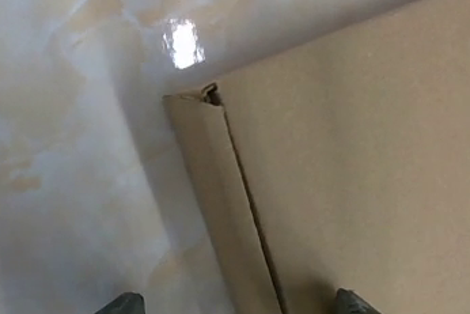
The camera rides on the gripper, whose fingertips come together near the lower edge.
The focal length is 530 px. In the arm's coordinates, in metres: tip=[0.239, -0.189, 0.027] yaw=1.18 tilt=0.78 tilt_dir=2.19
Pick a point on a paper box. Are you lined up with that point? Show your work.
Paper box: pixel (391, 161)
Spot straight below the gripper: (237, 305)
Gap right in the picture ≈ 0.040 m
Gap up in the picture ≈ 0.039 m
Picture right, in the arm's axes = (cos(yaw), sin(yaw)) = (cos(1.18), sin(1.18)) = (0.381, 0.925)
Picture up, in the arm's axes = (-sin(yaw), cos(yaw)) = (-0.925, 0.381)
Move = gap right × picture right + gap up × picture up = 0.040 × (0.381, 0.925) + 0.039 × (-0.925, 0.381) = (-0.021, 0.052) m
Goal = tip + move = (0.239, -0.189) + (-0.021, 0.052) = (0.218, -0.137) m
Length of the move = √((-0.021)² + 0.052²) = 0.056 m
Lined up (within 0.02 m)? 0.056 ≥ 0.02, so no
